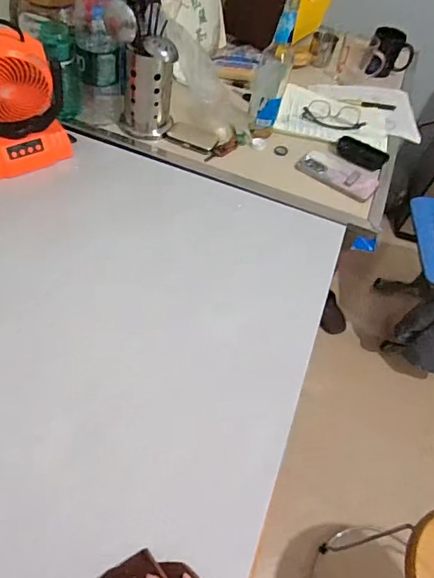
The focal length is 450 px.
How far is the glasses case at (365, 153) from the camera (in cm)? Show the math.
Edges: (335, 143), (384, 164)
Actual size ≈ 11.6 cm
Size in the image = sqrt((384 - 335)^2 + (164 - 143)^2) = 53 px
Depth = focal length * actual size / size in the image = 450 * 11.6 / 53 = 98.5 cm
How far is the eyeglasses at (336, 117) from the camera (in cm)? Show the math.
Edges: (302, 109), (367, 123)
Actual size ≈ 15.4 cm
Size in the image = sqrt((367 - 302)^2 + (123 - 109)^2) = 66 px
Depth = focal length * actual size / size in the image = 450 * 15.4 / 66 = 105.0 cm
